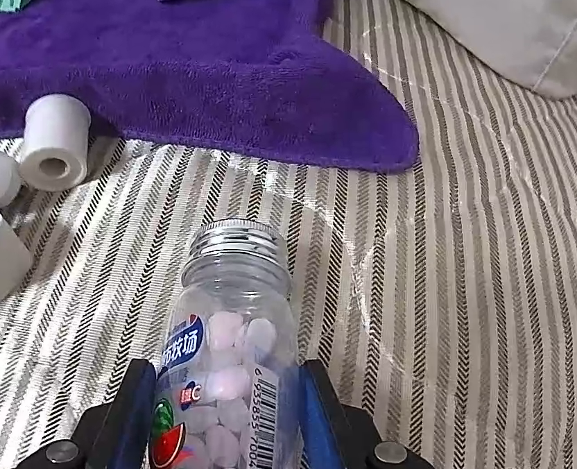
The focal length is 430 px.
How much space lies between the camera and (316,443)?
0.280 feet

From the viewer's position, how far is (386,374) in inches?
5.01

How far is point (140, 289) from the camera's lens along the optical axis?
0.454ft

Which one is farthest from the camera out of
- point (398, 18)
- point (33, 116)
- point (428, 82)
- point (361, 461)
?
point (398, 18)

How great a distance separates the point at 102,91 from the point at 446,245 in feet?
0.483

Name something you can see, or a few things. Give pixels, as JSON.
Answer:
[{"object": "clear candy bottle", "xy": [229, 402]}]

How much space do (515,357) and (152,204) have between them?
0.146m

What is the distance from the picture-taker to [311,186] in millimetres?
165

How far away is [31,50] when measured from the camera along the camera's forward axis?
0.713 ft

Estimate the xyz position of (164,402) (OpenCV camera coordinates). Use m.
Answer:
(-0.027, 0.038, 0.088)

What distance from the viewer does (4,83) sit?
0.149 meters

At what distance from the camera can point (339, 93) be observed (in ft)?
0.508

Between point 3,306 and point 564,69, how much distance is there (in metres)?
0.303

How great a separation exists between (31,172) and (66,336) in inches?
2.73

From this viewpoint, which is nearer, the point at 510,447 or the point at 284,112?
the point at 510,447

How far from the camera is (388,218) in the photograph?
16.0cm

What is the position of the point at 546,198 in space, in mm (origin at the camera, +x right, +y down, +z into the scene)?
(122, -19, 174)

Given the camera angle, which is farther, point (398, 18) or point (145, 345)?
point (398, 18)
